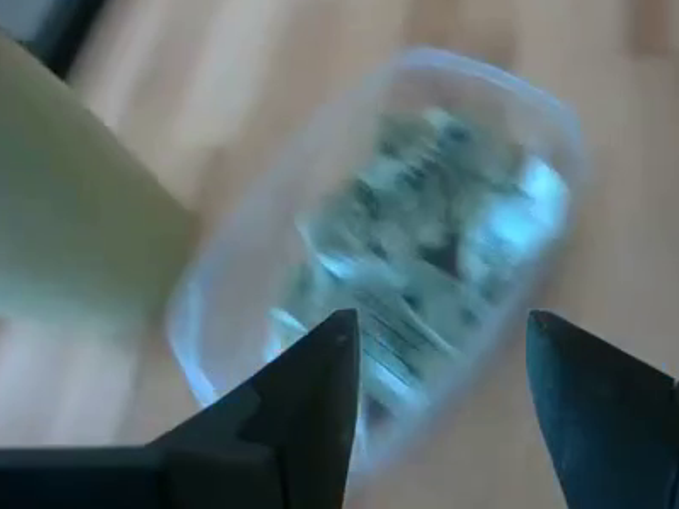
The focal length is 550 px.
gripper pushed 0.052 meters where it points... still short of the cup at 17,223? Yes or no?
yes

